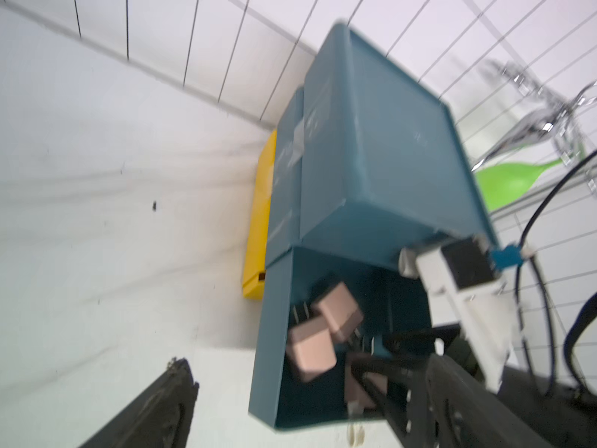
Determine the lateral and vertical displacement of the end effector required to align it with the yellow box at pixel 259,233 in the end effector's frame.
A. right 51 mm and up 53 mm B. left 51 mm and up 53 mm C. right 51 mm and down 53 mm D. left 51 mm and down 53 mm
D

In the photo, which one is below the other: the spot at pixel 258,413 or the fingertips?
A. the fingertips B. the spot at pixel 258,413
B

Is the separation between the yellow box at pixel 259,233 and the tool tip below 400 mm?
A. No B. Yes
B

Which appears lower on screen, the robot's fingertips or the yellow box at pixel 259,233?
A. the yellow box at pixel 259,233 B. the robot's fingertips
B

